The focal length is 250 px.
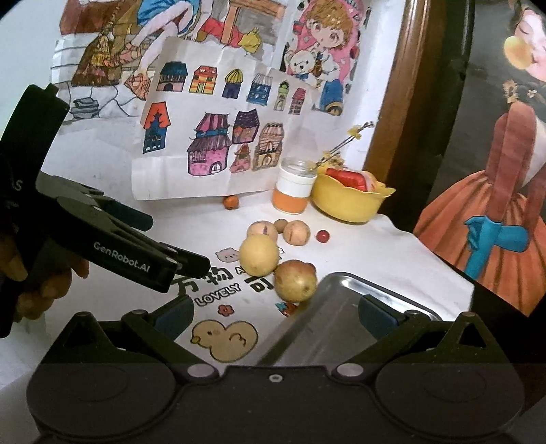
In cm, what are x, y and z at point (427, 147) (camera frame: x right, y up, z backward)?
(50.8, 29.8, -71.0)

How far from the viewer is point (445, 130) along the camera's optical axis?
2.122 ft

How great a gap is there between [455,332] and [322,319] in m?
0.250

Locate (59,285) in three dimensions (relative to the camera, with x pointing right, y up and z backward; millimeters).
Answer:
(-142, -32, -120)

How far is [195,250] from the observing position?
1.186 ft

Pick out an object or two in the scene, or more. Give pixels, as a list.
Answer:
- framed painting (494, 171)

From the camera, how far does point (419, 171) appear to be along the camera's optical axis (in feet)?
2.468

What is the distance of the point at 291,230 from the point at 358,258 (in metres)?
0.139

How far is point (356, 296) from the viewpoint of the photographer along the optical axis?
0.352m

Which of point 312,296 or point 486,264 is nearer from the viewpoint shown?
point 312,296

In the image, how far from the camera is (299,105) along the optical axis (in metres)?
0.495

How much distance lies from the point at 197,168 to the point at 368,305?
1.225 feet

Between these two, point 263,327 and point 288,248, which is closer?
point 263,327

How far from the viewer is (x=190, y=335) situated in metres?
0.236

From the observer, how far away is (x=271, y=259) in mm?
328

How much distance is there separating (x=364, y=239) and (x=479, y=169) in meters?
0.511

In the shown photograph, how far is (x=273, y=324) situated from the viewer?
0.281 metres

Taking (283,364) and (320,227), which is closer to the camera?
(283,364)
